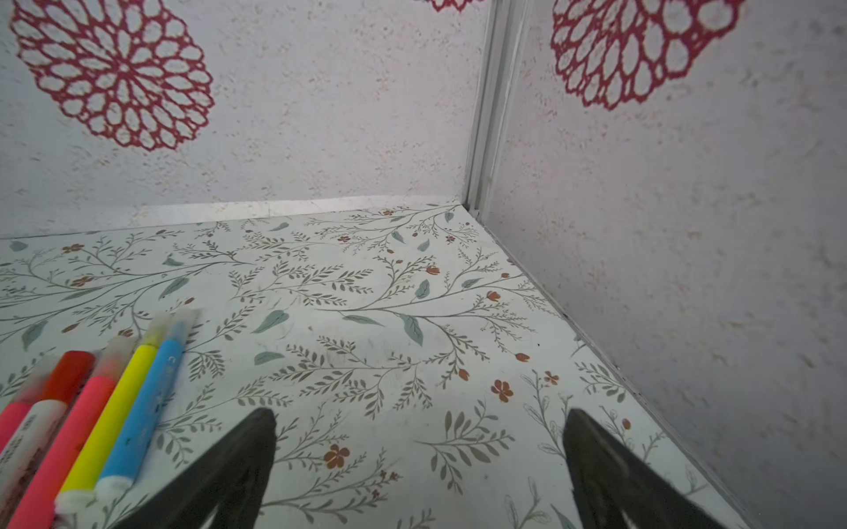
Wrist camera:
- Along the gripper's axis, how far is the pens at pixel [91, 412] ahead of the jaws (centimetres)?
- Roughly 6.8 centimetres ahead of the tips.
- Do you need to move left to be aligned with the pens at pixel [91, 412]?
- yes
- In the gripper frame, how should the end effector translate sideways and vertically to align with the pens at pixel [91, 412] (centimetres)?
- Move the gripper 20.9 centimetres left and 8.1 centimetres down.
